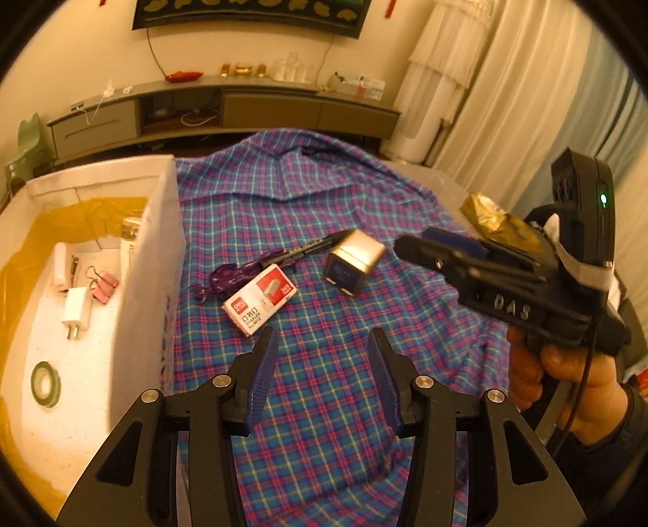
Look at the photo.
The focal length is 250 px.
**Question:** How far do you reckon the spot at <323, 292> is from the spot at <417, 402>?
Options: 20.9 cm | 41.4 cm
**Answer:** 20.9 cm

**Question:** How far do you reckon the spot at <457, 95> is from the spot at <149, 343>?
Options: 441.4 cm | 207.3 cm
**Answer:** 207.3 cm

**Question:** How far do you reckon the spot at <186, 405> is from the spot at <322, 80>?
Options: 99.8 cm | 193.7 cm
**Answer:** 193.7 cm

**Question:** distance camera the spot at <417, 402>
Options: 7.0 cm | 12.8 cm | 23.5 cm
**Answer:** 7.0 cm

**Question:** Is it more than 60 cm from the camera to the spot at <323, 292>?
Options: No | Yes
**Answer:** No

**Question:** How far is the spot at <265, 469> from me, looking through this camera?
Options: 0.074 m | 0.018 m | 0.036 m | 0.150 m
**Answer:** 0.150 m

